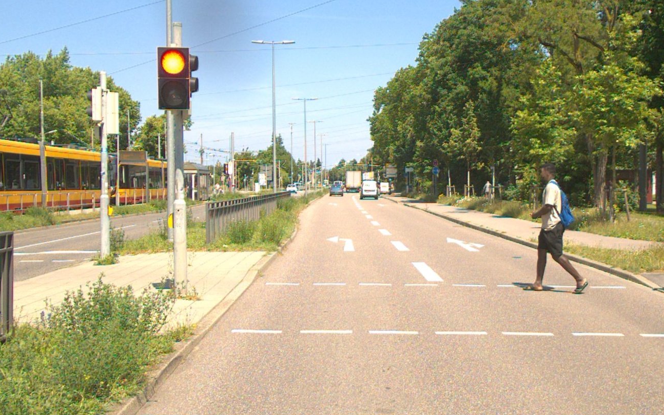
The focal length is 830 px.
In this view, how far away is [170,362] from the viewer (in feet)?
21.7

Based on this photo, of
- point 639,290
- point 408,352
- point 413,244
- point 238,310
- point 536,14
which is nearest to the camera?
point 408,352

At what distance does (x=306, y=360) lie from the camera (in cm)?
728

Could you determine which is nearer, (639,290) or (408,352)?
(408,352)

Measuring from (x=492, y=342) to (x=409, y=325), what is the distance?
1.15 m

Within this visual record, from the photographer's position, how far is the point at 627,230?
21797mm

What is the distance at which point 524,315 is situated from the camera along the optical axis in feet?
31.8

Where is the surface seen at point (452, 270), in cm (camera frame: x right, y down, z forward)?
(213, 106, 1461)

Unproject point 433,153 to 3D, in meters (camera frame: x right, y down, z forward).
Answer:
(8.98, -4.54, 72.91)

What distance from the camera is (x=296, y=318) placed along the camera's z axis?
945cm

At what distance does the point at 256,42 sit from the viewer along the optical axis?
44269 millimetres

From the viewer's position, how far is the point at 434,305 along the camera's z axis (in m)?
10.4

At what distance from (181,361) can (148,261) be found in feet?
28.6

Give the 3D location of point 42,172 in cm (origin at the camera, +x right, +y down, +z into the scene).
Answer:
(-1394, -161, 4051)

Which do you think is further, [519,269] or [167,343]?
[519,269]

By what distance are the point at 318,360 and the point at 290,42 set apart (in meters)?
38.2

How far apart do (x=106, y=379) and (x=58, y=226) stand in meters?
28.4

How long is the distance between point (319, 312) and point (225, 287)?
228 cm

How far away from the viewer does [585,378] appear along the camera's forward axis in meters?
6.66

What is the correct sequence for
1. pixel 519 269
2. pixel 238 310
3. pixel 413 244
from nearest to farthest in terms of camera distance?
pixel 238 310 < pixel 519 269 < pixel 413 244

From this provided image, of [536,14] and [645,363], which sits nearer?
[645,363]

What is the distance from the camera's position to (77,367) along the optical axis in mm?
5221

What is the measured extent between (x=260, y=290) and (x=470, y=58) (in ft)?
174
